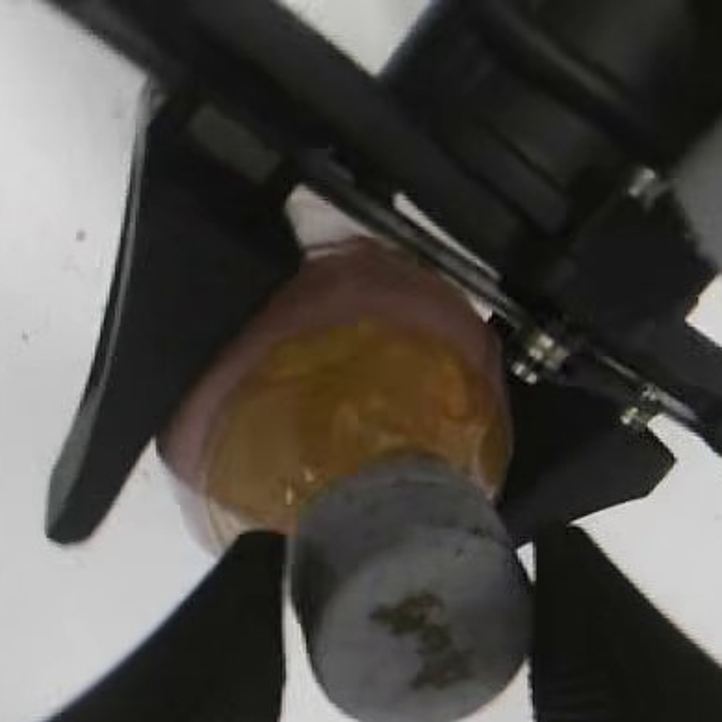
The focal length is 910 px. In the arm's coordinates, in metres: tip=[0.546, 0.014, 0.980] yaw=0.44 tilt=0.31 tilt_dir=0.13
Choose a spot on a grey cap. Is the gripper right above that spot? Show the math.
Grey cap: pixel (412, 604)
Spot straight below the gripper: (413, 602)
Gap right in the picture ~ -0.005 m
Gap up in the picture ~ 0.013 m
Picture right, in the arm's axes = (cos(yaw), sin(yaw)) = (cos(0.44), sin(0.44)) = (0.905, 0.426)
Picture up, in the arm's axes = (-sin(yaw), cos(yaw)) = (-0.426, 0.905)
Move = gap right * picture right + gap up * picture up = -0.005 * (0.905, 0.426) + 0.013 * (-0.426, 0.905) = (-0.010, 0.010) m
Goal = tip + move = (0.546, 0.014) + (-0.010, 0.010) = (0.536, 0.024) m
Length of the move = sqrt((-0.010)**2 + 0.010**2) = 0.014 m
Lined up (within 0.02 m)? 0.014 < 0.02, so yes
